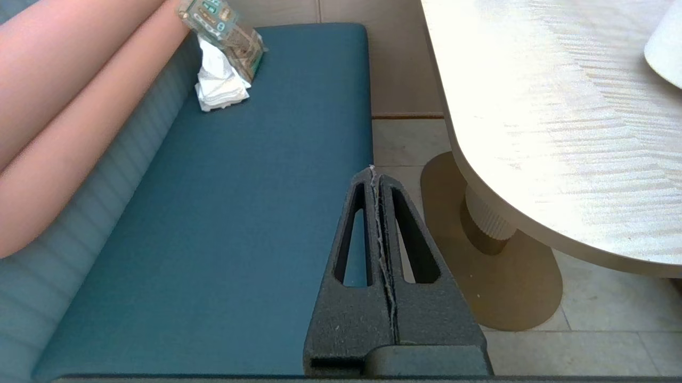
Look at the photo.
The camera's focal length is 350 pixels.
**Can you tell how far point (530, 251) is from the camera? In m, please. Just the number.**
1.108

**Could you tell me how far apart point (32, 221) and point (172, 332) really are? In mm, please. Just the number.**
240

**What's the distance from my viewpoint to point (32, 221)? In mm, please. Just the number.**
460

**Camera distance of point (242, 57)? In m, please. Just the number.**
0.947

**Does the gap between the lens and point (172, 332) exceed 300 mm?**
Yes

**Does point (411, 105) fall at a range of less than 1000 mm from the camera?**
No

